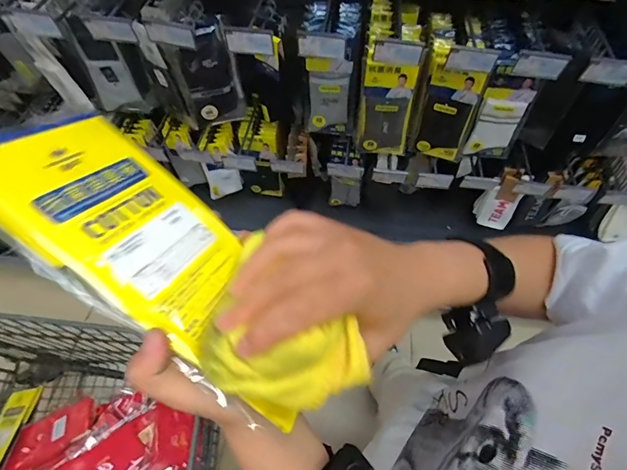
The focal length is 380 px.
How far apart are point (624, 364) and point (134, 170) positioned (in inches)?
12.99

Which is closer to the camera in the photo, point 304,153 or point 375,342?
point 375,342

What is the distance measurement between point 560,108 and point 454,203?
380mm

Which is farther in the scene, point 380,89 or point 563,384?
point 380,89

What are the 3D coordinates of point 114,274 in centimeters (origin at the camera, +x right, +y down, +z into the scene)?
(-10.9, 2.2, 21.8)

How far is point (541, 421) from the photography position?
0.730 ft

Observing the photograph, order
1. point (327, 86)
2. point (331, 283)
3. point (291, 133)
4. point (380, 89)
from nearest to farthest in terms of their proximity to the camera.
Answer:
point (331, 283), point (380, 89), point (327, 86), point (291, 133)

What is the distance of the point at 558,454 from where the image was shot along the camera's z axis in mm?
202

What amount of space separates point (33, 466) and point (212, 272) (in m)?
0.892

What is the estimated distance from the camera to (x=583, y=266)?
298mm

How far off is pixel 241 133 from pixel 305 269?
2.921 ft

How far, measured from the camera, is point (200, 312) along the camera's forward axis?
0.243 meters

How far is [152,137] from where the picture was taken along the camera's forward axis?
3.418ft

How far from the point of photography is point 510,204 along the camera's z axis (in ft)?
3.284

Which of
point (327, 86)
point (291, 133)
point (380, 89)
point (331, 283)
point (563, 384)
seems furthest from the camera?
point (291, 133)

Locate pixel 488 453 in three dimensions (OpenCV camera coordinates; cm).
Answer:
(11.1, 13.8, 23.3)

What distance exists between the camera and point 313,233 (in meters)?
0.241

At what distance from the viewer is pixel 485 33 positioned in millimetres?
704

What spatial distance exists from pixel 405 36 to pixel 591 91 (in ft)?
1.391

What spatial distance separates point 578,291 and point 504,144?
63.3 cm

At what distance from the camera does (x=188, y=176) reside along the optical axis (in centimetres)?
117.6

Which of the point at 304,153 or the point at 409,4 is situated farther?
the point at 304,153

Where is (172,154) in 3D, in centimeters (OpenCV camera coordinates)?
(-39.7, -22.9, 110.6)
